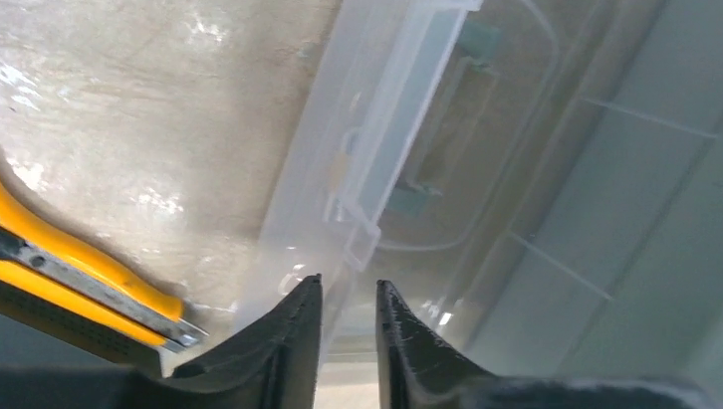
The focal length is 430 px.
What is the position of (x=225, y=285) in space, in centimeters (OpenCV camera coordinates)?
(-7.9, 4.7, 25.0)

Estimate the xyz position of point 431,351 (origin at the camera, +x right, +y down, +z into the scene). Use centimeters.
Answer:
(1.4, 2.9, 8.3)

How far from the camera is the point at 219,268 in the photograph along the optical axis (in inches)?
9.56

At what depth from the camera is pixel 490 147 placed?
29.7cm

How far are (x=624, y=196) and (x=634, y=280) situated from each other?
0.055 m

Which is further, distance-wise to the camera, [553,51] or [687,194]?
[553,51]

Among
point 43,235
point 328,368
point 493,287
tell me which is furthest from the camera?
point 493,287

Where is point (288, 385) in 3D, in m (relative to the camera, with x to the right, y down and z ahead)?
(-0.013, 0.033, 0.078)

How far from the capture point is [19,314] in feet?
0.609

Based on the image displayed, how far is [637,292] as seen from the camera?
0.837ft

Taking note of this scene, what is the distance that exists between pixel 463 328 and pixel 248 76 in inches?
11.40

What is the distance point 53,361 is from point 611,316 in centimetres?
30.9

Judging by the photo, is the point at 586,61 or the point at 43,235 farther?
the point at 586,61

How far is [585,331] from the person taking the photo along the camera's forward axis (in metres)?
0.277

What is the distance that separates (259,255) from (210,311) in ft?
0.148

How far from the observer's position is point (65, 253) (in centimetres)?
18.8

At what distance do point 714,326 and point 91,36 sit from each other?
32.9 cm

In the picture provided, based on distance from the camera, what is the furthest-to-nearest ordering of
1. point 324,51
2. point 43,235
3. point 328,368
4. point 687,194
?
point 328,368 → point 687,194 → point 324,51 → point 43,235

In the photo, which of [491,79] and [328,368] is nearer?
[491,79]

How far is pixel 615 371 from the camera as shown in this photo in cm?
25.2

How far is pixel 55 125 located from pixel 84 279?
6.9cm

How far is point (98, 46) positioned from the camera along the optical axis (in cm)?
17.3

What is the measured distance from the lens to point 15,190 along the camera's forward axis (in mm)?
182
